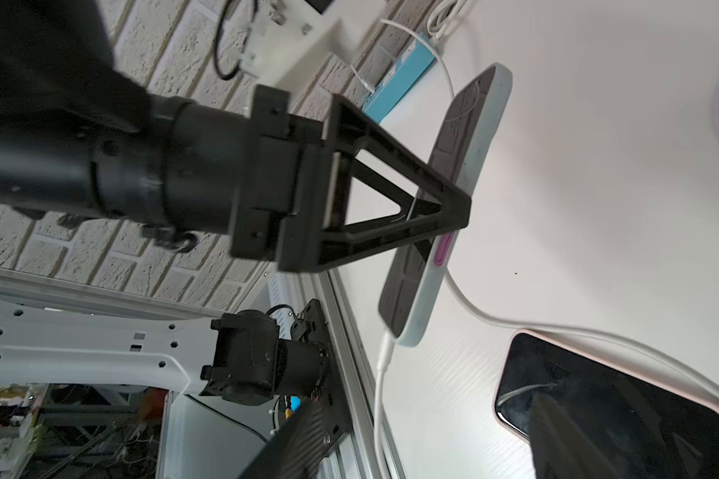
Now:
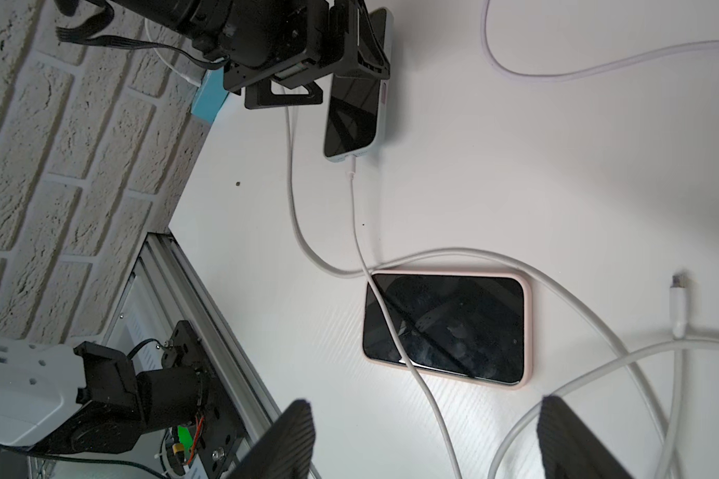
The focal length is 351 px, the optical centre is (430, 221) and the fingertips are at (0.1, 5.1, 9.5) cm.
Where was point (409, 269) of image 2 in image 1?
[566, 343]
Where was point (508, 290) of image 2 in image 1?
[702, 421]
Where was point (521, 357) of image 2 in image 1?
out of view
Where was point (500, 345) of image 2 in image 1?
out of view
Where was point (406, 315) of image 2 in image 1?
[554, 391]
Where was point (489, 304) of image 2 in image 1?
[671, 427]
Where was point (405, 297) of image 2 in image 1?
[556, 372]
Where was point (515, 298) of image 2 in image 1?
[711, 436]
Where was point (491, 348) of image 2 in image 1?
out of view
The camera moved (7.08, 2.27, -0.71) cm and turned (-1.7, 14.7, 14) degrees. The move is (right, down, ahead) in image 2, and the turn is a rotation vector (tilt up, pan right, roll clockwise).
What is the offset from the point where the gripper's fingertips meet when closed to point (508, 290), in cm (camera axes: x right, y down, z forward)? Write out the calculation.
Same point in image 1: (702, 421)
Lens distortion: small
Corrected for the turn = (702, 421) rotated by (1.7, -14.7, -14) degrees = (608, 329)
Shift in x = 608 - 508 = 100 px
Pixels from centre = 608 - 430 = 178 px
Depth = (focal length × move right - pixels from centre × move ahead) / shift = (351 × 7.08 - 178 × (-0.71)) / 100 = (2485.08 - (-126.38)) / 100 = 2611.46 / 100 = 26.1 cm
Right of the camera ≈ 5.8 cm
Down from the camera ≈ 4.8 cm
From the fingertips = (right, down, depth) - fingertips = (5.8, 4.8, 26.1) - (0.1, 5.1, 9.5) = (5.7, -0.3, 16.6) cm
Would closing now pinch that exact spot? no
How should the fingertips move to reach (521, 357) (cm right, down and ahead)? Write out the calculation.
Same point in image 1: out of view, so can't triangulate
Estimated depth ≈ 24.5 cm
Right of the camera ≈ 6.4 cm
Down from the camera ≈ 8.9 cm
From the fingertips = (right, down, depth) - fingertips = (6.4, 8.9, 24.5) - (0.1, 5.1, 9.5) = (6.3, 3.8, 15.0) cm
Would closing now pinch that exact spot? no
